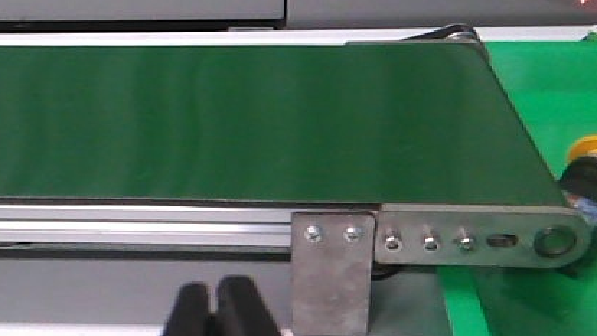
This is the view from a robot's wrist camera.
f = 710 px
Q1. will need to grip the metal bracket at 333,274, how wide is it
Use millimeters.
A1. 33 millimeters

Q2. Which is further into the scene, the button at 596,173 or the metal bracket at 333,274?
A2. The button

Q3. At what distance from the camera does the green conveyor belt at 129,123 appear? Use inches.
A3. 13.8 inches

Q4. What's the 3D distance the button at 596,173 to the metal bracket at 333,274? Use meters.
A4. 0.158 meters

